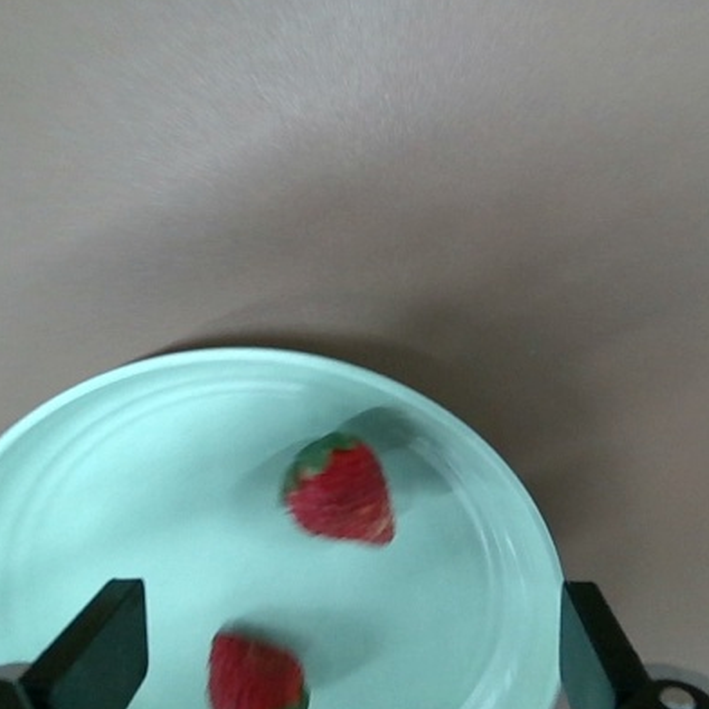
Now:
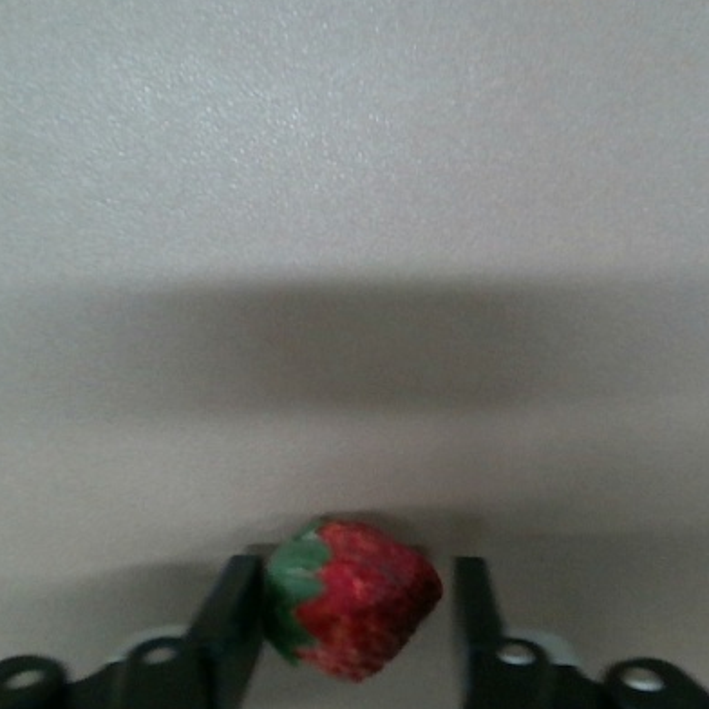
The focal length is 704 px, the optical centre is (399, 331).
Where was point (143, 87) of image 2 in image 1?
out of view
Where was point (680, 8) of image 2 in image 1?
out of view
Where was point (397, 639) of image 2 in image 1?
moved
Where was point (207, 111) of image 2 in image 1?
out of view
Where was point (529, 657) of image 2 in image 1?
on the gripper
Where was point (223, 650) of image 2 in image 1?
on the gripper
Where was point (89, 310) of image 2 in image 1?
out of view
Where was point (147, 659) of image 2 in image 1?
on the gripper
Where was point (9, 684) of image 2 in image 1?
on the gripper
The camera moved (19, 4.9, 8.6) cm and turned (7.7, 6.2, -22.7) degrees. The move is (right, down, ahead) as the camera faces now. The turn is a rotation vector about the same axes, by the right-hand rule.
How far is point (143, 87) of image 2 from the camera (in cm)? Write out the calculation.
In image 1: out of view, so can't triangulate
Estimated depth ≈ 14.3 cm
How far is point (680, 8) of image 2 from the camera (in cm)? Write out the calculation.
In image 1: out of view, so can't triangulate
Estimated depth ≈ 15.1 cm
